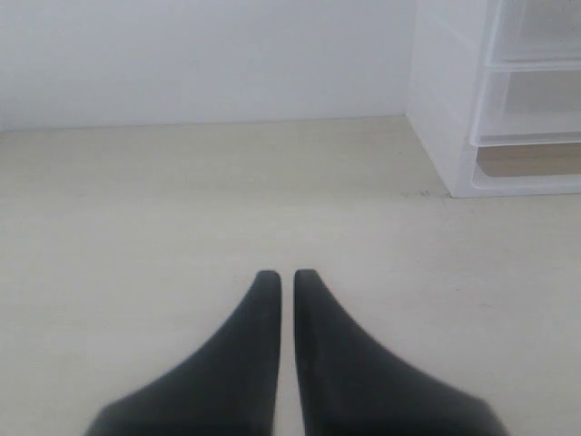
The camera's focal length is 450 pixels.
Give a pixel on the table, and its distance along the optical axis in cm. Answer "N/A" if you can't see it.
column 182, row 201, 50 cm
